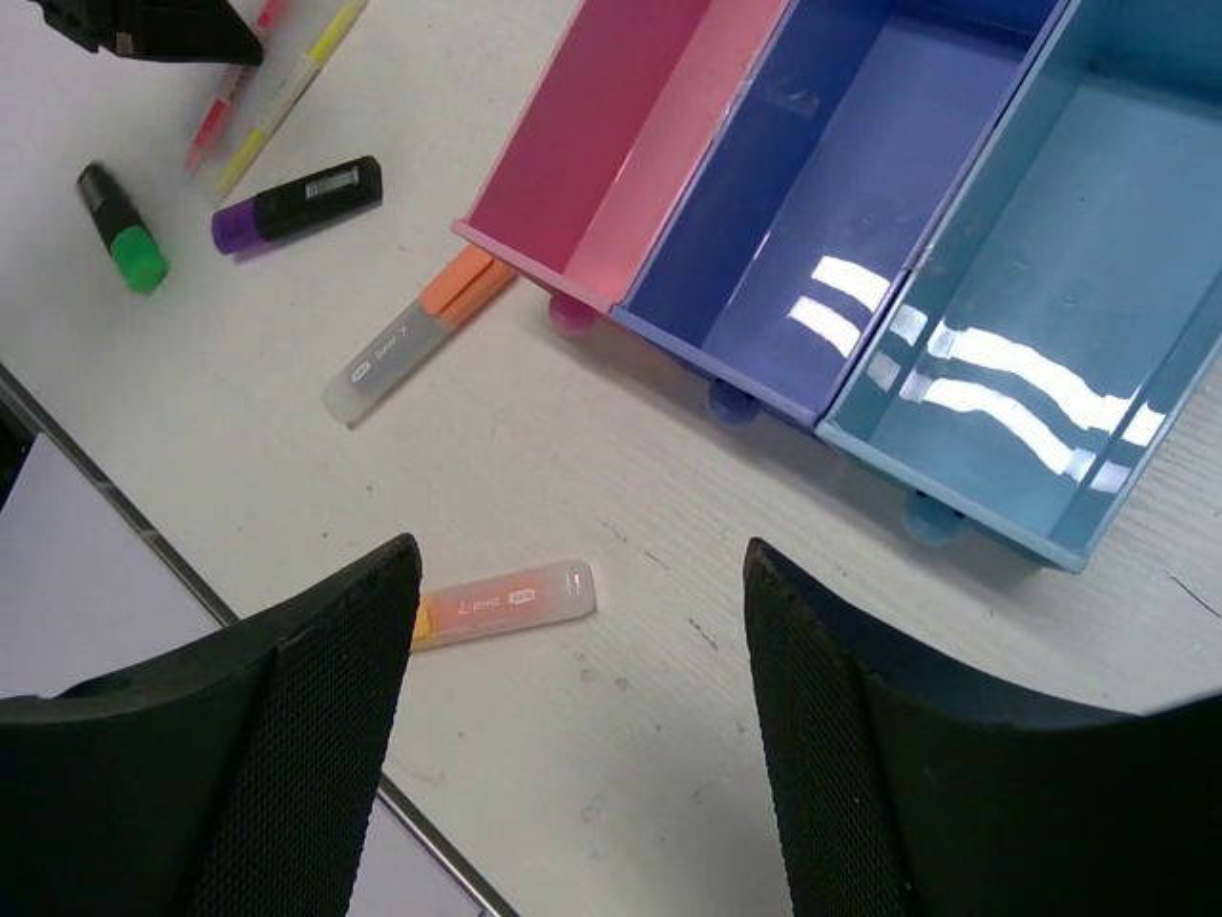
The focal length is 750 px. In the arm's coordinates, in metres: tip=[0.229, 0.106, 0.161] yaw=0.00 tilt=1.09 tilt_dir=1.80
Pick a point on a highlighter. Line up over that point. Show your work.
Highlighter: pixel (554, 593)
Going straight down, the gripper lands at: (748, 569)
Error right in the image ≈ -0.079 m
Error up in the image ≈ -0.010 m
Image right, in the arm's axes = (cos(yaw), sin(yaw)) = (cos(0.00), sin(0.00)) = (1.000, 0.000)
Image up, in the arm's axes = (-sin(yaw), cos(yaw)) = (0.000, 1.000)
Move = error right * image right + error up * image up = -0.079 * (1.000, 0.000) + (-0.010) * (0.000, 1.000) = (-0.079, -0.010) m
New position = tip + move = (0.229, 0.106) + (-0.079, -0.010) = (0.150, 0.096) m
Distance to move = sqrt((-0.079)^2 + (-0.010)^2) = 0.080 m
Lined up already (within 0.02 m)? 0.080 >= 0.02, so no
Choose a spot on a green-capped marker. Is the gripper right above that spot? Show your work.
Green-capped marker: pixel (134, 249)
Going straight down, the gripper lands at: (748, 569)
Error right in the image ≈ -0.360 m
Error up in the image ≈ 0.187 m
Image right, in the arm's axes = (cos(yaw), sin(yaw)) = (cos(0.00), sin(0.00)) = (1.000, 0.000)
Image up, in the arm's axes = (-sin(yaw), cos(yaw)) = (0.000, 1.000)
Move = error right * image right + error up * image up = -0.360 * (1.000, 0.000) + 0.187 * (0.000, 1.000) = (-0.360, 0.187) m
New position = tip + move = (0.229, 0.106) + (-0.360, 0.187) = (-0.131, 0.293) m
Distance to move = sqrt((-0.360)^2 + 0.187^2) = 0.406 m
Lined up (within 0.02 m)? 0.406 >= 0.02, so no
